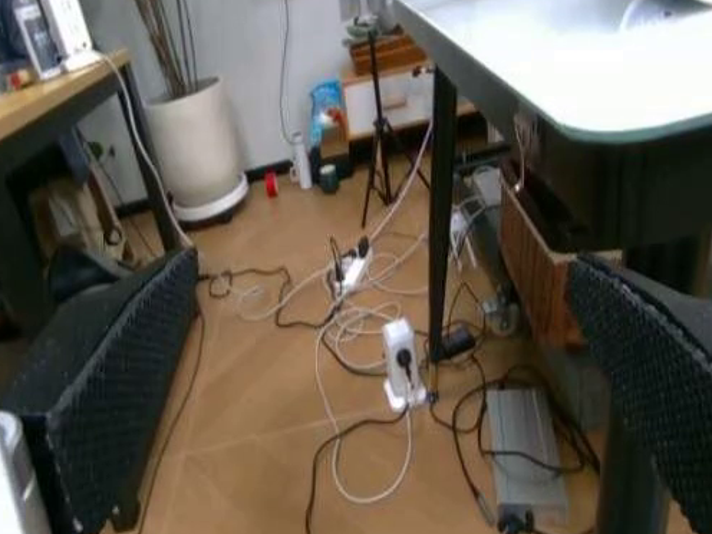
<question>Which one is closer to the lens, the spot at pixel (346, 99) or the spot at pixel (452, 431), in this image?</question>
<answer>the spot at pixel (452, 431)</answer>
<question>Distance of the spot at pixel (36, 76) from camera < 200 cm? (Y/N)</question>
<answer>Y</answer>
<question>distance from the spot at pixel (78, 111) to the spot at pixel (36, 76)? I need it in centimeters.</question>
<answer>20.0 cm</answer>
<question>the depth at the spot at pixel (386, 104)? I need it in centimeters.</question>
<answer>225.1 cm</answer>
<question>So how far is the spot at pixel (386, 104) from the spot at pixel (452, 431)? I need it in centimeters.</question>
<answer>143.1 cm</answer>
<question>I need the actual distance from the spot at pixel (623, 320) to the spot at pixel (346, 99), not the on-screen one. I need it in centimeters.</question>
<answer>224.2 cm</answer>
